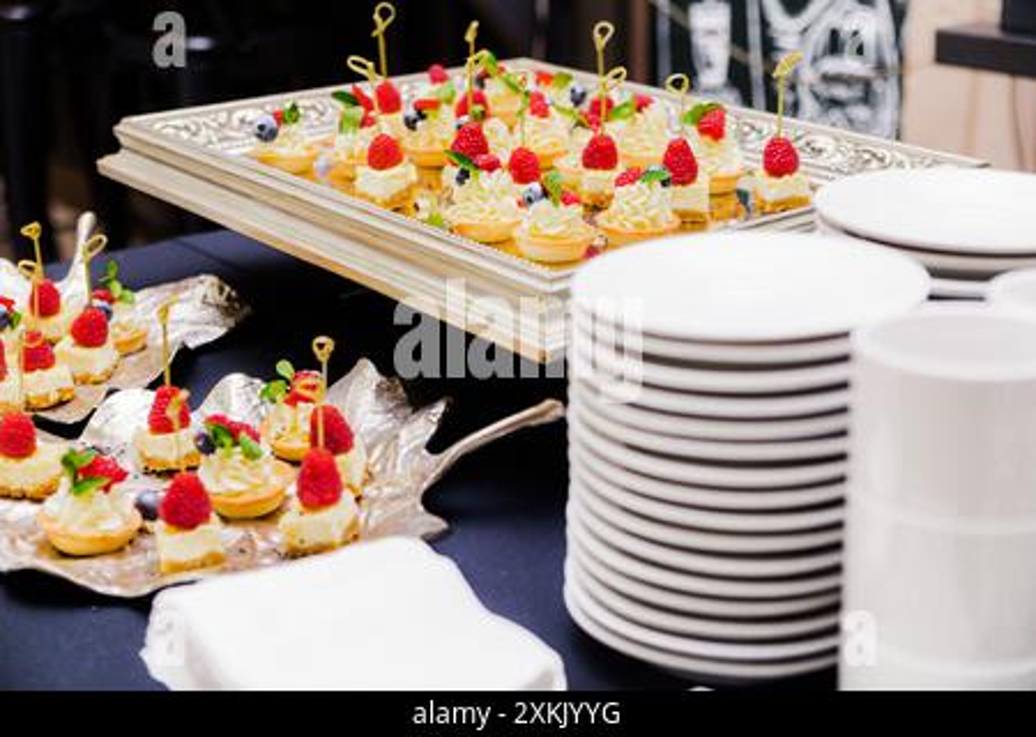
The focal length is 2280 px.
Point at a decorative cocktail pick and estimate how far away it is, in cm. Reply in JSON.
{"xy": [321, 394], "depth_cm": 120.6}
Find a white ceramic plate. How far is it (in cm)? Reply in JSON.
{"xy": [751, 289], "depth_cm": 108.9}
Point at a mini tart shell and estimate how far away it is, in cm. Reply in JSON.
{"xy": [88, 540], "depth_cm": 119.2}
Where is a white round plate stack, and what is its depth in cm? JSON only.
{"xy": [717, 445], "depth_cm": 101.6}
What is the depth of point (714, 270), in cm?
110.3
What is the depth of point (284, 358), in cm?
151.0
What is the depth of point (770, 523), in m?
1.024
